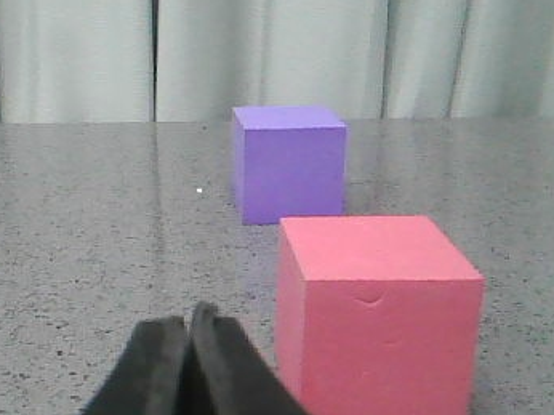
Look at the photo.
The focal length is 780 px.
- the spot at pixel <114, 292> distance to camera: 0.381 m.
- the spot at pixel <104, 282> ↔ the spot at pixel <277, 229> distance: 0.119 m.
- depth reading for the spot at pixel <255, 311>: 0.369 m.
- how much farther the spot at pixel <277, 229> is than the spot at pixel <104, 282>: 0.076 m.
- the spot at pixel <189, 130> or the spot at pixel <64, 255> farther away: The spot at pixel <189, 130>.
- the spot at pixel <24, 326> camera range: 0.346 m.
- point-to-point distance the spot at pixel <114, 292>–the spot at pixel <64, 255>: 0.058 m.
